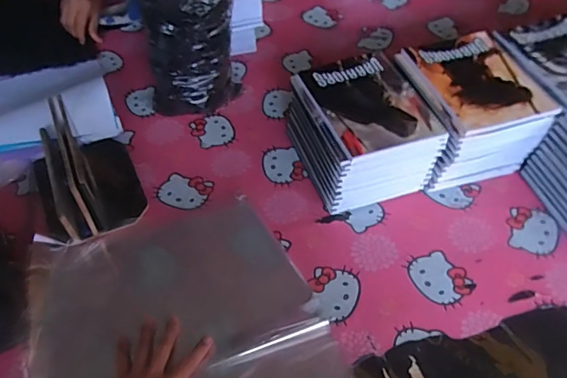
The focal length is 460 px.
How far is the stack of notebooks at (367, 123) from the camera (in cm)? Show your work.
Endpoints: (297, 155), (436, 114)
Physical size ≈ 22.8 cm
Size in the image = sqrt((436 - 297)^2 + (155 - 114)^2) = 145 px
Distance = focal length * physical size / size in the image = 460 * 22.8 / 145 = 72.3 cm
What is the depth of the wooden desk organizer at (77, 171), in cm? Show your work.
Endpoints: (53, 96), (105, 232)
Physical size ≈ 22.7 cm
Size in the image = sqrt((105 - 53)^2 + (232 - 96)^2) = 146 px
Distance = focal length * physical size / size in the image = 460 * 22.7 / 146 = 71.5 cm
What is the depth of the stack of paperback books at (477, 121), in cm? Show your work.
Endpoints: (395, 56), (561, 112)
Physical size ≈ 28.2 cm
Size in the image = sqrt((561 - 395)^2 + (112 - 56)^2) = 175 px
Distance = focal length * physical size / size in the image = 460 * 28.2 / 175 = 74.1 cm
